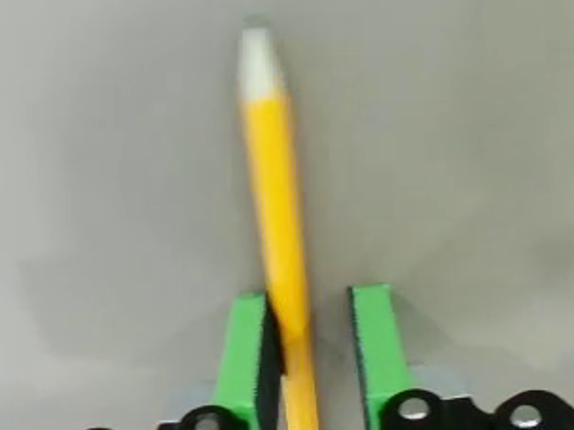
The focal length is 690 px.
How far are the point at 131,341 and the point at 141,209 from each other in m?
0.039

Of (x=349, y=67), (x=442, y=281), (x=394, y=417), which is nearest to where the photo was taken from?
(x=394, y=417)

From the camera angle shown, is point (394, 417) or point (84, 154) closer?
point (394, 417)

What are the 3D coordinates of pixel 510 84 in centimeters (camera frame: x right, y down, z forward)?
(4.6, -2.6, 13.4)

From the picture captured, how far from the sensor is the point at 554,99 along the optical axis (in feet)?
0.442

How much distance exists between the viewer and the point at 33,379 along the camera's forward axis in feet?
0.590

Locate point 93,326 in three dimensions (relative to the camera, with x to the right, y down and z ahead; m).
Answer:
(-0.049, 0.029, 0.169)

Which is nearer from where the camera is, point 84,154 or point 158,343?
point 84,154

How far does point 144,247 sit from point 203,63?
46 mm

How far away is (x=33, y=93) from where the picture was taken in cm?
14.1

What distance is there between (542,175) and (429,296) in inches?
1.53

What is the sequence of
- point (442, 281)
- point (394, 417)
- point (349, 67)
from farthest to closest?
point (442, 281) → point (349, 67) → point (394, 417)

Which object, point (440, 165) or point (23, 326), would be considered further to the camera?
point (23, 326)

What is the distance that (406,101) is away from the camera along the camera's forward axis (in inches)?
5.39

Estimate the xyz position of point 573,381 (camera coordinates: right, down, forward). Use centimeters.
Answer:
(7.5, 4.6, 16.9)

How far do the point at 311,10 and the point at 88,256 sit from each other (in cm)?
7.8

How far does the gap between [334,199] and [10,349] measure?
0.323ft

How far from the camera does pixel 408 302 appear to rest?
6.29 inches

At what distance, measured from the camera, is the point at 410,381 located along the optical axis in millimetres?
120

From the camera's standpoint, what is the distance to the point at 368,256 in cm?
15.4

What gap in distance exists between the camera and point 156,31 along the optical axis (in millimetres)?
133

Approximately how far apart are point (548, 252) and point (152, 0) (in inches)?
4.09

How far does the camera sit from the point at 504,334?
16.3 centimetres
